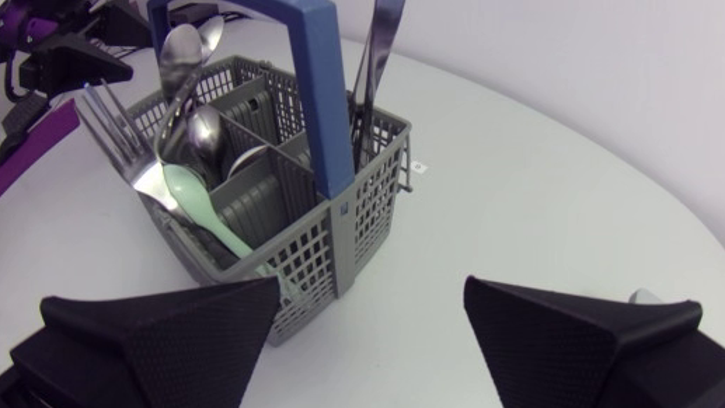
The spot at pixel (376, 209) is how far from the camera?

21.7 cm or so.

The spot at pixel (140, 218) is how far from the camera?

29.3 cm or so.

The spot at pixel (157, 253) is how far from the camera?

26.5 cm or so.

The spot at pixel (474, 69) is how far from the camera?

51.3 cm or so.

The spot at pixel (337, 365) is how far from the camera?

20.8 cm or so.

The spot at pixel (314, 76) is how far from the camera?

11.0 cm or so.

